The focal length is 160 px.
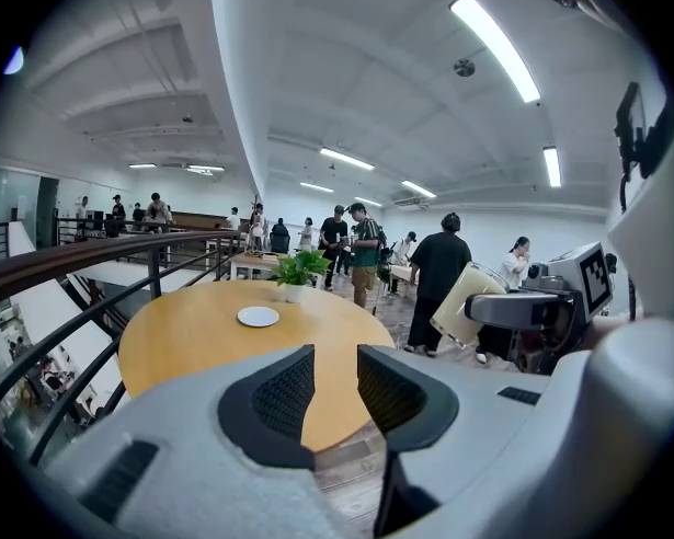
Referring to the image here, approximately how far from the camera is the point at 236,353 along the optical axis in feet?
1.26

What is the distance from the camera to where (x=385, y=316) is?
9.086 ft

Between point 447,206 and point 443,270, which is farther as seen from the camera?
point 447,206

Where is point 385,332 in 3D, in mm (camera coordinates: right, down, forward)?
(203, 266, 661)

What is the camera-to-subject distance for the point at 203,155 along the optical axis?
367.1cm

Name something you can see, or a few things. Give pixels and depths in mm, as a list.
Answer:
- dish [256, 314]: 599 mm

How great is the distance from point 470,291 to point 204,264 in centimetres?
418.3

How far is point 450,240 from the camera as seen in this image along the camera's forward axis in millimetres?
1379

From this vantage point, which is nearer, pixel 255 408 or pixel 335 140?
pixel 255 408

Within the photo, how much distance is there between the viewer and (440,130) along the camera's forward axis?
2.37 metres

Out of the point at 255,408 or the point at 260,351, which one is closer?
the point at 255,408

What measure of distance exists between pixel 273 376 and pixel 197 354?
466mm

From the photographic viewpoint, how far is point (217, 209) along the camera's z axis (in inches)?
195.50

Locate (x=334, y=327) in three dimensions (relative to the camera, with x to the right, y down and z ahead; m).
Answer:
(-0.009, 0.231, 0.644)

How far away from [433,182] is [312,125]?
3998 millimetres

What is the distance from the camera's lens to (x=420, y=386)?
5.8 centimetres

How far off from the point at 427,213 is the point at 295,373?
657.8 cm

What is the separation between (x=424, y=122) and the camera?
226.4 centimetres
